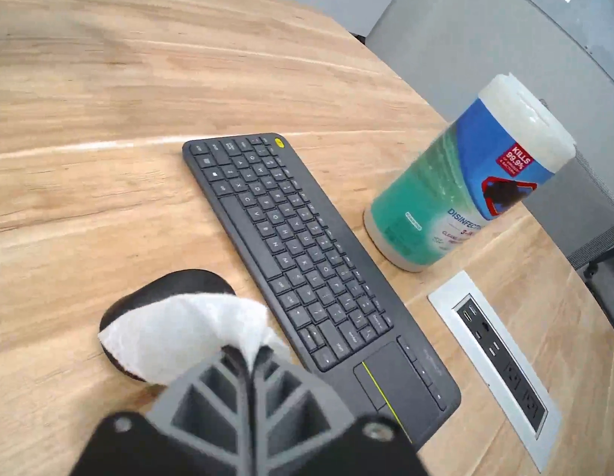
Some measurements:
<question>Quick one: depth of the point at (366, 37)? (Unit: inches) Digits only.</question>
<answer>110.5</answer>
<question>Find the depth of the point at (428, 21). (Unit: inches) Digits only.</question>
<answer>98.8</answer>
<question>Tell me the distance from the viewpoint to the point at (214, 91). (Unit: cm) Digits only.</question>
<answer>46.1</answer>
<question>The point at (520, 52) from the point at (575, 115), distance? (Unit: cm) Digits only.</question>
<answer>50.9</answer>
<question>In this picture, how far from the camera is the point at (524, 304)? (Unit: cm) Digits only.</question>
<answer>57.8</answer>
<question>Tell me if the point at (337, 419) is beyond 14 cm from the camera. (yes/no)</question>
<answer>no</answer>
